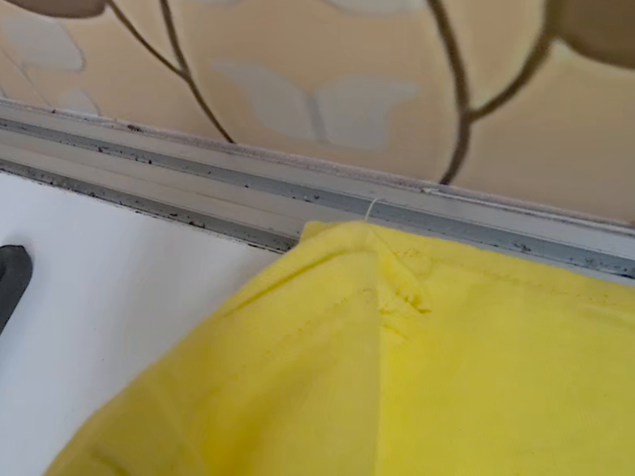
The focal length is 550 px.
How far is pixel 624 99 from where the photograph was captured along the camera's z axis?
21.8 cm

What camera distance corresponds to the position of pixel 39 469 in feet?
0.76

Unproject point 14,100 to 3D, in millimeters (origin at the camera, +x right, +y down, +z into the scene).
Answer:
(-240, -103, 396)

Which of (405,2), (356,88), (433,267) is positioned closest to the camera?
(405,2)

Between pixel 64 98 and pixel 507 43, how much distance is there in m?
0.29

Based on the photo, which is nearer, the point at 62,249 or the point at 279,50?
the point at 279,50

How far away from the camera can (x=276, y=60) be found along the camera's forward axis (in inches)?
10.06

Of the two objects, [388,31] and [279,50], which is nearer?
[388,31]

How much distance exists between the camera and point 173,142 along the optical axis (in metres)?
0.35

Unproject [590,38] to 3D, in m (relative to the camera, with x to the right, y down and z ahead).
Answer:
(0.083, -0.059, 0.198)

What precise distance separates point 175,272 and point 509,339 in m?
0.14

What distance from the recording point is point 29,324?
0.26m

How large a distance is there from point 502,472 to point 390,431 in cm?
3.8

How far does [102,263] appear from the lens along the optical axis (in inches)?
10.53

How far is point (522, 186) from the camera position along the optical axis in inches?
11.21

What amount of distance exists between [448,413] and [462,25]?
0.426ft

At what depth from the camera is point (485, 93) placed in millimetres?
236

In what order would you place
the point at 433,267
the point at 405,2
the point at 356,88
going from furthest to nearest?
the point at 356,88, the point at 433,267, the point at 405,2

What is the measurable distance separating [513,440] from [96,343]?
0.592 ft

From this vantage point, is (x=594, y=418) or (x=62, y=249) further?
(x=62, y=249)

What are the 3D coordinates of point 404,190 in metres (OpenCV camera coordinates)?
(0.042, -0.023, 0.306)

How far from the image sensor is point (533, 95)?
0.754 ft

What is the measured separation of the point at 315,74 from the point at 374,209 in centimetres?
8.2
